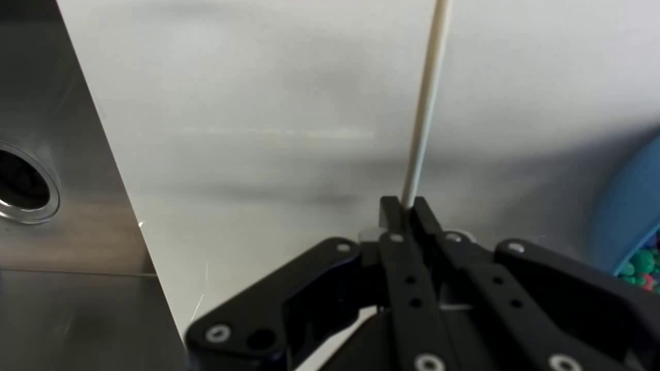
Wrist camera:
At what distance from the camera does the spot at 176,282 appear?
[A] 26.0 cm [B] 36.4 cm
[A] 26.0 cm

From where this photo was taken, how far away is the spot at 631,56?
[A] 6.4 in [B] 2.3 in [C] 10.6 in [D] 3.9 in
[A] 6.4 in

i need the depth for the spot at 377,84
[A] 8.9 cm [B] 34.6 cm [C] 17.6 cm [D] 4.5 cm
[C] 17.6 cm

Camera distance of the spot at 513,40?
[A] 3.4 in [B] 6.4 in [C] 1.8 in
[B] 6.4 in

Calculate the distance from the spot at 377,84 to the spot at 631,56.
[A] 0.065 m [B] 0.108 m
[B] 0.108 m

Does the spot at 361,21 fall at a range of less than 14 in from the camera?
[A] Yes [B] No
[A] Yes

